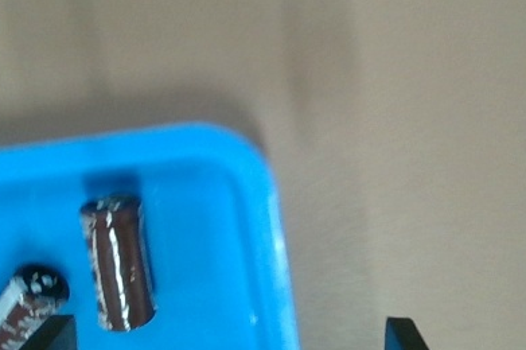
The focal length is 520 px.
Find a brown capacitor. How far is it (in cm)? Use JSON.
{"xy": [119, 261], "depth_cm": 24.3}
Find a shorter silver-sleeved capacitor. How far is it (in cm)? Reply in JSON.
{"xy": [19, 314], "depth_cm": 26.4}
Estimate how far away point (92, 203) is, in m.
0.249
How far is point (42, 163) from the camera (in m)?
0.228
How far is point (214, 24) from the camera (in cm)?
24.6
